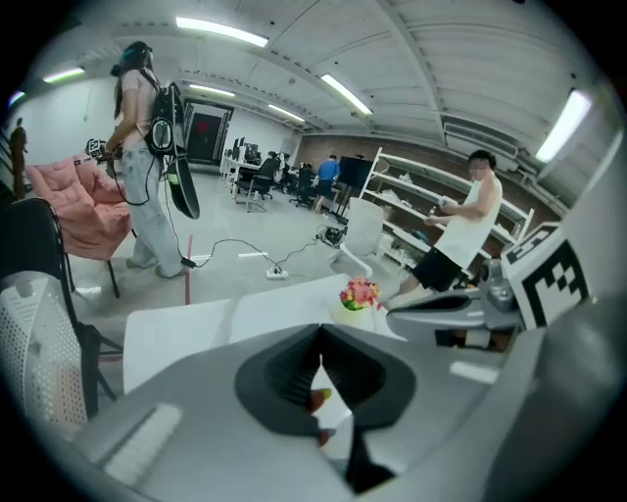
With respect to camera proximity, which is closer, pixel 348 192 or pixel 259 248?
pixel 259 248

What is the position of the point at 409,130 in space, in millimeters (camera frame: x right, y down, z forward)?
(2169, -2866, 2600)

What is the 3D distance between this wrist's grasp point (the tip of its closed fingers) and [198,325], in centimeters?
46.4

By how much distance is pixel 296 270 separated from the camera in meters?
1.48

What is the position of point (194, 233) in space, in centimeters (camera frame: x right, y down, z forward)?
(-137.8, -19.1, 135.0)

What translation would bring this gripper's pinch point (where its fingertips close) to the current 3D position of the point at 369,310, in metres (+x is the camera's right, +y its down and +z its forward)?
(0.239, 0.234, 0.557)

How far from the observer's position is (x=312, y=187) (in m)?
3.90

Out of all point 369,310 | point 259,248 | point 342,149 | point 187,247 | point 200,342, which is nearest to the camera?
point 200,342

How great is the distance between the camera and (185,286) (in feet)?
2.72

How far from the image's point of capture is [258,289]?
1089 millimetres

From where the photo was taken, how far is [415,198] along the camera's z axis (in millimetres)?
2723

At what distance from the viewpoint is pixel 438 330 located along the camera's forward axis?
101 mm

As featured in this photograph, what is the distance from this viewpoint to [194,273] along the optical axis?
3.145 ft

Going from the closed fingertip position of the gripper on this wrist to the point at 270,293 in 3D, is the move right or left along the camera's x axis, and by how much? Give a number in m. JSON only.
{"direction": "left", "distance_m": 0.199}

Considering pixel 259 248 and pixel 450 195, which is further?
pixel 450 195

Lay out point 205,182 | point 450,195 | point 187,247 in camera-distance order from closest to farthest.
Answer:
point 187,247 → point 450,195 → point 205,182

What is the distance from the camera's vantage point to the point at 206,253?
118.8cm

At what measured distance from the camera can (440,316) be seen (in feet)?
0.35

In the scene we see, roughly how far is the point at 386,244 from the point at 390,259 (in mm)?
374

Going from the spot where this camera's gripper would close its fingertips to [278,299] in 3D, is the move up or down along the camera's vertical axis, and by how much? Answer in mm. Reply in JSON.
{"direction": "down", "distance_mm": 137}

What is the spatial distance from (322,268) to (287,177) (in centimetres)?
445.5

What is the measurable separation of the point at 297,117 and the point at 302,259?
15.224ft

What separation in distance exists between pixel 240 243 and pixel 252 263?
36.6 centimetres

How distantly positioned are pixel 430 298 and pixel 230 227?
2059 millimetres

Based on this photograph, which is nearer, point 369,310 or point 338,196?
point 369,310

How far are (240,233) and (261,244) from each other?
0.33m

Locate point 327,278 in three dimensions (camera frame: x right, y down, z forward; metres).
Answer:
(0.047, 0.148, 0.774)
